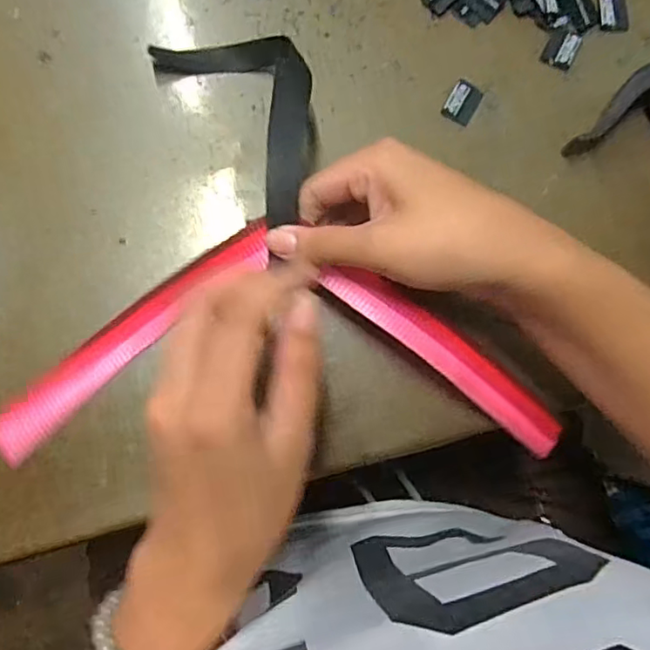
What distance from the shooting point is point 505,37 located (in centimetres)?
36.0

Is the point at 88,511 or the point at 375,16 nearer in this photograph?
the point at 88,511

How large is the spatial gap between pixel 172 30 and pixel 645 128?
0.296 meters

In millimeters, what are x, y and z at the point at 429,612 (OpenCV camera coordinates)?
(38, 105, 216)

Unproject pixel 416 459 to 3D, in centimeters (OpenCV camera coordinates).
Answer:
(7.5, 11.1, 48.3)

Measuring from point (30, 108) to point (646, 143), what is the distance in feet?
1.230

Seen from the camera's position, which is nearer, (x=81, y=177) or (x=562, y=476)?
(x=81, y=177)

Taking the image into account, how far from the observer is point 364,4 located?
0.355 m

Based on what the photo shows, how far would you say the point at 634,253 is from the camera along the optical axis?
347mm

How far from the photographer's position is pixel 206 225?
0.323 meters

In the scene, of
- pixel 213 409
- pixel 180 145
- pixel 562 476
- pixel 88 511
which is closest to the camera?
pixel 213 409

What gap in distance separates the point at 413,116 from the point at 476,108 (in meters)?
0.039

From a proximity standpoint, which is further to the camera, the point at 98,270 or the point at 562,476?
the point at 562,476

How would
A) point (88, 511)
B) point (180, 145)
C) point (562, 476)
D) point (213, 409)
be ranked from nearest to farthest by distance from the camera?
1. point (213, 409)
2. point (88, 511)
3. point (180, 145)
4. point (562, 476)

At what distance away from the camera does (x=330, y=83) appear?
344 mm

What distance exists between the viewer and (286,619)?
0.794 feet

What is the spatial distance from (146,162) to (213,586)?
0.235 meters

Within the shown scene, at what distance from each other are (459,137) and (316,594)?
26.5cm

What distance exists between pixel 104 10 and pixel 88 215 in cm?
13.5

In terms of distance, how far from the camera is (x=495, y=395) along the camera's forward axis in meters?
0.312

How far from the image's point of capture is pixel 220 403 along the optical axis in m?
0.200

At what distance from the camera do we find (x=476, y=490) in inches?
18.34

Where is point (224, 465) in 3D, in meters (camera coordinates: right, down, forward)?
(-0.037, 0.051, 0.205)
